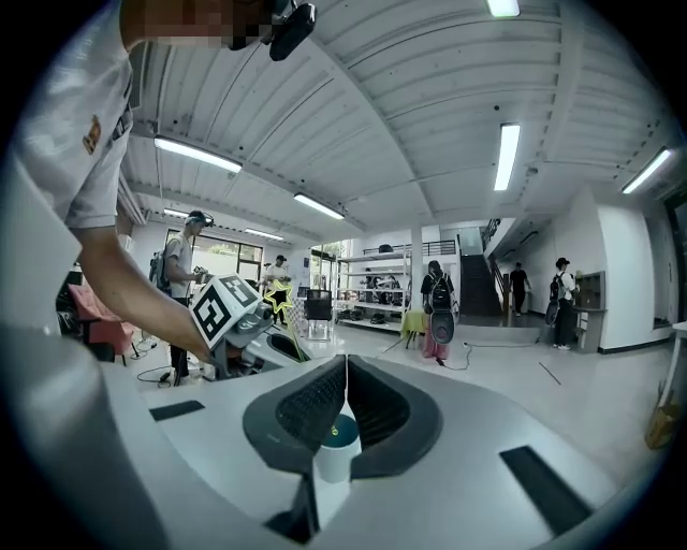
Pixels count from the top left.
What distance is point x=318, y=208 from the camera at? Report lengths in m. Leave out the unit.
2.91
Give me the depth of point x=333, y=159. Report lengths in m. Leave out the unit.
2.11
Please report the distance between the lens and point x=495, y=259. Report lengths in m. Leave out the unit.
5.11
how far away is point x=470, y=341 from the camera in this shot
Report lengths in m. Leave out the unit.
2.71
